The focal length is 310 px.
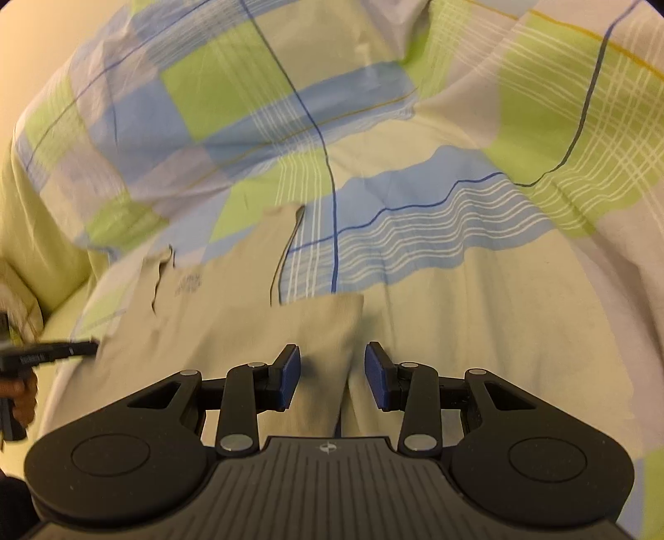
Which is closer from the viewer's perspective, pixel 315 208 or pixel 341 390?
pixel 341 390

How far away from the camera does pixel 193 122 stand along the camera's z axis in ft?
1.299

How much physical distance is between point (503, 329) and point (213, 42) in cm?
49.2

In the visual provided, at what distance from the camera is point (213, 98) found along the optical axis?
0.381 meters

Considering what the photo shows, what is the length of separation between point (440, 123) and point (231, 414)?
333 mm

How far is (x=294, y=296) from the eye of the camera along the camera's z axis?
208 mm

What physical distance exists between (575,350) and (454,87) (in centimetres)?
27.3

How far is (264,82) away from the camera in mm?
378

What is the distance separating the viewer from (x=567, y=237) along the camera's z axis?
0.134 metres

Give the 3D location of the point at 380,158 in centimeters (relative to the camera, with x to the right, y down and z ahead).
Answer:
(5.1, -12.5, 29.3)

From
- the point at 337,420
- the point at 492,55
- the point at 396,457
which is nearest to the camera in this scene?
the point at 396,457

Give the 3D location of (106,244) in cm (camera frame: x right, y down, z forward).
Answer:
(-45.7, -7.9, 51.0)

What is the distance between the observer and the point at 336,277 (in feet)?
0.660

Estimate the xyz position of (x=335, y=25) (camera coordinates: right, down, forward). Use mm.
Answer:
(8, -364, 330)

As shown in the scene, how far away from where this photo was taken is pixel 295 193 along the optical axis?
325 mm

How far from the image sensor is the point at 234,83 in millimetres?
372

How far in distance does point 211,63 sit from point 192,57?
3.5 cm

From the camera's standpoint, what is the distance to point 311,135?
43.2cm

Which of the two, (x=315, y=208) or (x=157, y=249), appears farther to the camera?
(x=157, y=249)

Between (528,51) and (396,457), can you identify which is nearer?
(396,457)

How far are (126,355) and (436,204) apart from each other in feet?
0.962

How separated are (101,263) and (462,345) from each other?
73.7 centimetres

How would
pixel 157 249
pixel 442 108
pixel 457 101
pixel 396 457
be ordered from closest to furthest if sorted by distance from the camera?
pixel 396 457 → pixel 457 101 → pixel 442 108 → pixel 157 249
